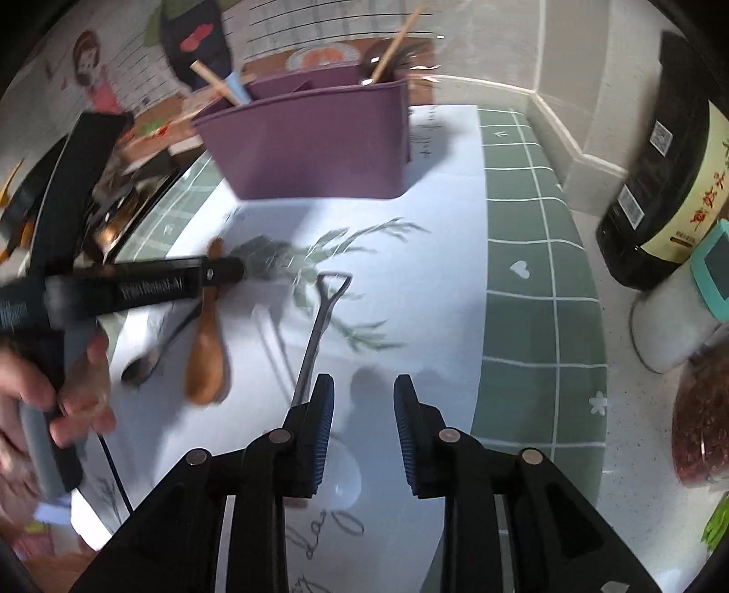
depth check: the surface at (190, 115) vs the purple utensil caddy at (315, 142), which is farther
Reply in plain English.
Of the surface at (190, 115) and the purple utensil caddy at (315, 142), the camera is farther from the surface at (190, 115).

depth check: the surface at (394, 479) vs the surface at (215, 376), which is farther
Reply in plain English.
Of the surface at (394, 479) and the surface at (215, 376), the camera is farther from the surface at (215, 376).

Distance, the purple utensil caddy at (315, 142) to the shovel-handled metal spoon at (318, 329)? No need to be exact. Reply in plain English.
The real-world distance between the purple utensil caddy at (315, 142) and the shovel-handled metal spoon at (318, 329) is approximately 14 cm.

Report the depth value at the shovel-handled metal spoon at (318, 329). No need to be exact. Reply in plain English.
The depth of the shovel-handled metal spoon at (318, 329) is 17 cm.

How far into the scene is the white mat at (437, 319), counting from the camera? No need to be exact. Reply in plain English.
The white mat at (437, 319) has a depth from the camera of 17 cm.

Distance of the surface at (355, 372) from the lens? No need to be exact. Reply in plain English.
The estimated depth of the surface at (355, 372) from the camera is 16 cm.

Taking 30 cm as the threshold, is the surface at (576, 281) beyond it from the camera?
no

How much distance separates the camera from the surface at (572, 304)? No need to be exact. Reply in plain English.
The picture puts the surface at (572, 304) at a depth of 15 cm.

